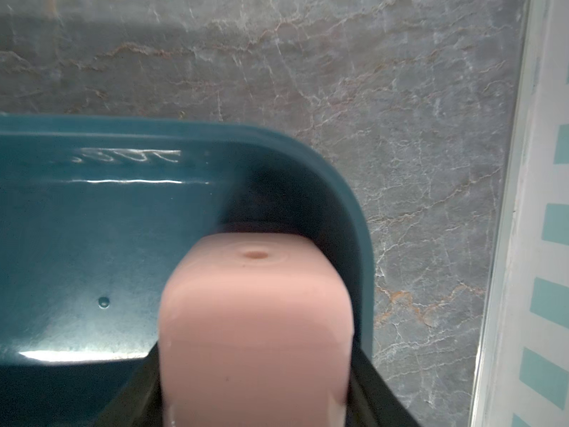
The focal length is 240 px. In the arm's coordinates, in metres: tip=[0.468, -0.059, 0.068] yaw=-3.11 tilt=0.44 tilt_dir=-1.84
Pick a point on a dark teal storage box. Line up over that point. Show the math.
Dark teal storage box: at (27, 228)
Spot straight below the gripper: (241, 289)
Error right in the picture: about -0.117 m
Error up in the picture: about 0.037 m
Picture right, in the arm's axes = (cos(yaw), sin(yaw)) = (cos(-3.11), sin(-3.11)) = (-1.000, -0.032)
Picture up, in the arm's axes = (-sin(yaw), cos(yaw)) = (0.032, -1.000)
Move = error right * picture right + error up * picture up = -0.117 * (-1.000, -0.032) + 0.037 * (0.032, -1.000) = (0.118, -0.033) m
New position = tip + move = (0.468, -0.059) + (0.118, -0.033) = (0.586, -0.092) m
Length of the move = sqrt(0.118^2 + (-0.033)^2) = 0.123 m
Lined up before moving (within 0.02 m)? 0.123 >= 0.02, so no
